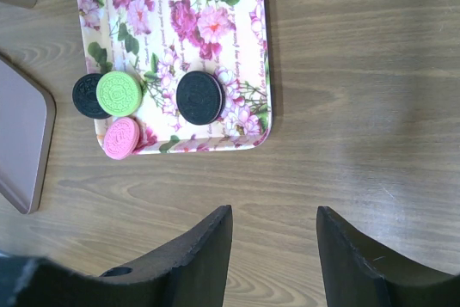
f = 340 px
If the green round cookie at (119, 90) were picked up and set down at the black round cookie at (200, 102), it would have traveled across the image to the right.
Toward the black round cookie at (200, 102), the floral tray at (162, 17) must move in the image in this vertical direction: down.
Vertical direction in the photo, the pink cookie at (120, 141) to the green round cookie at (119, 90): up.
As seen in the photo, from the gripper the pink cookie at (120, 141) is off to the left.
